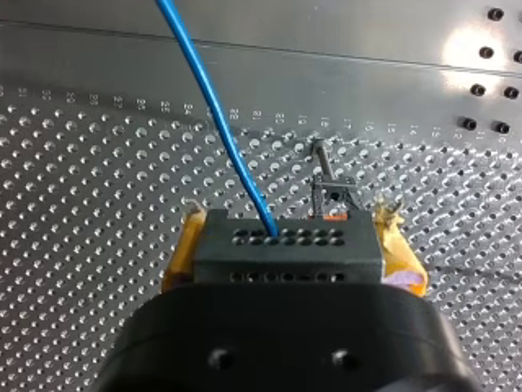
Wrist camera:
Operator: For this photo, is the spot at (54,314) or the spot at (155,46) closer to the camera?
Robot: the spot at (155,46)
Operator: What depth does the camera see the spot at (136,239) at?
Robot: 503 mm
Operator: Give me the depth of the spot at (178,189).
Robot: 486 mm
